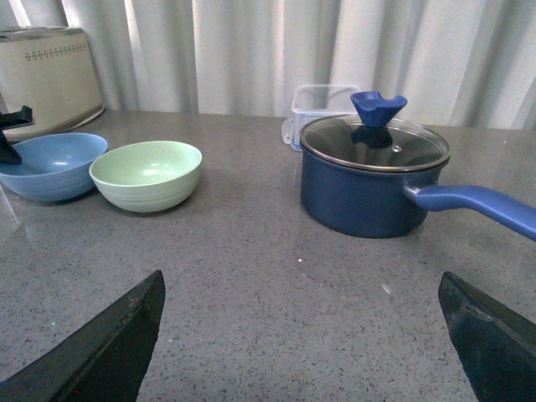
which way to nudge the arm for the green bowl @ (149, 176), left or right -> left
For alignment with the blue bowl @ (64, 176), what lateral step should the arm take in cm? Digits only. Positive means right. -> -26.0
Looking at this photo, what's the depth of the green bowl @ (149, 176) in cm? Digits only. -> 47.6
What is the depth value of the blue bowl @ (64, 176) in cm? Digits only. -> 40.6
